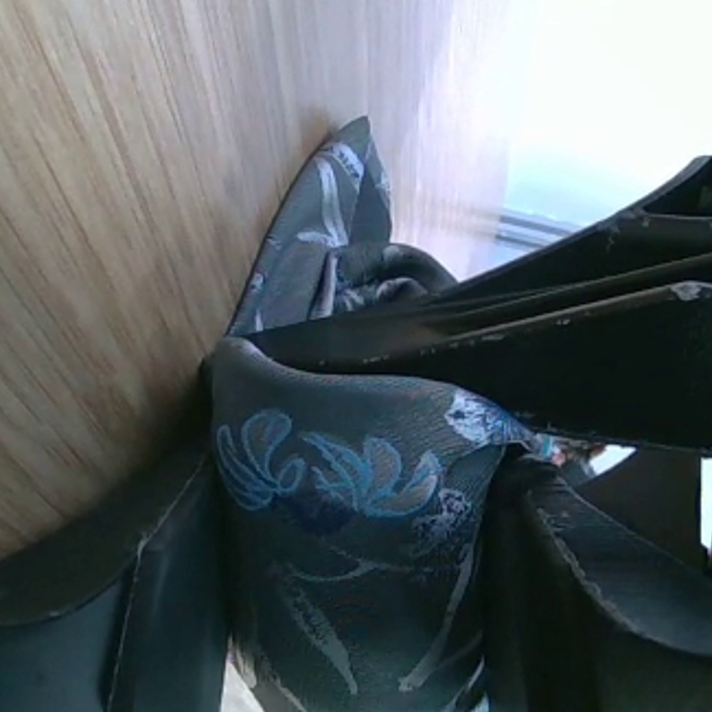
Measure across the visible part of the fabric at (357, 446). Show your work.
Real span ~ 4.1 cm
Edges: (217, 461), (524, 430)
Apparent span = sqrt((524 - 217)**2 + (461 - 430)**2) = 309 px
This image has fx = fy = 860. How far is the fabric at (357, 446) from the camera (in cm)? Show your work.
Distance from the camera = focal length * real span / apparent span = 860 * 4.1 / 309 = 11.4 cm
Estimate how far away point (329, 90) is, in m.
0.166
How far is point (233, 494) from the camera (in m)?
0.105
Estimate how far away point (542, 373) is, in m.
0.114
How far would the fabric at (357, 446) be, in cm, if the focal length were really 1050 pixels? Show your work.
Distance from the camera = focal length * real span / apparent span = 1050 * 4.1 / 309 = 13.9 cm
